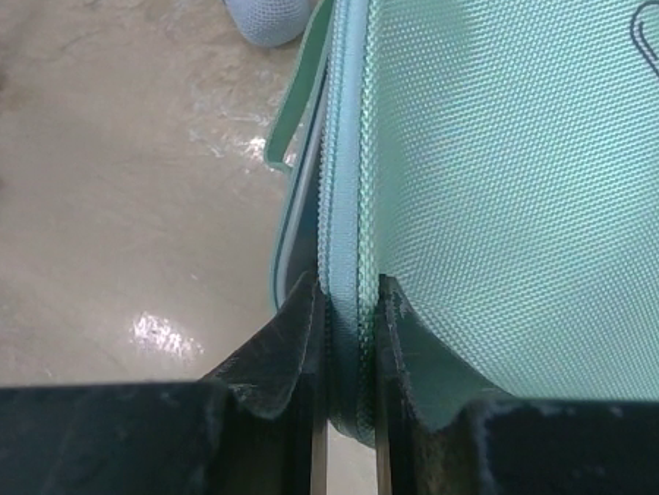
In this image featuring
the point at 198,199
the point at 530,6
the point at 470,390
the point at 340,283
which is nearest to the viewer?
the point at 470,390

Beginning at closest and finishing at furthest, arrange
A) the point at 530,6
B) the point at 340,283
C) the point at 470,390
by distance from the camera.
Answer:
the point at 470,390
the point at 340,283
the point at 530,6

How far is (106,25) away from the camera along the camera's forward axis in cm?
35.8

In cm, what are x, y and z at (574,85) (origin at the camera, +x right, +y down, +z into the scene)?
(7.7, -5.1, 17.5)

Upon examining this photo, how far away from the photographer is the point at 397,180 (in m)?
0.147

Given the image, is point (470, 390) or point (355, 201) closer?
point (470, 390)

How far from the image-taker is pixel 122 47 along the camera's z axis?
35.6 centimetres

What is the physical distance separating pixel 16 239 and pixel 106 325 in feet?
0.261

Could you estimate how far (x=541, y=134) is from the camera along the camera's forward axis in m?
0.174

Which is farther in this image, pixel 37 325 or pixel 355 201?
pixel 37 325

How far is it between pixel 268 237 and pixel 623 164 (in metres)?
0.204

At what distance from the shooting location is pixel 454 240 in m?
0.165

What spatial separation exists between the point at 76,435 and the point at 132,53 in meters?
0.363

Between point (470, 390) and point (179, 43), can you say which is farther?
point (179, 43)

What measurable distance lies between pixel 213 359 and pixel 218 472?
305 millimetres

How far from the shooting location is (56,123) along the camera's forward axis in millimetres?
360

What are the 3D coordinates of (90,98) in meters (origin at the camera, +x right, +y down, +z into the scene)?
(-0.148, -0.092, 0.358)

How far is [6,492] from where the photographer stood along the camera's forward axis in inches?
1.26

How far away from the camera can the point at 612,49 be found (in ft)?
0.587

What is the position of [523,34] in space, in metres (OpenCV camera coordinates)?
(0.059, -0.064, 0.168)

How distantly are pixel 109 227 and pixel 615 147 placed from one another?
0.284 meters

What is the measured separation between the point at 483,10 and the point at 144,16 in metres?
0.261

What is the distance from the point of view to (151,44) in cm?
35.3
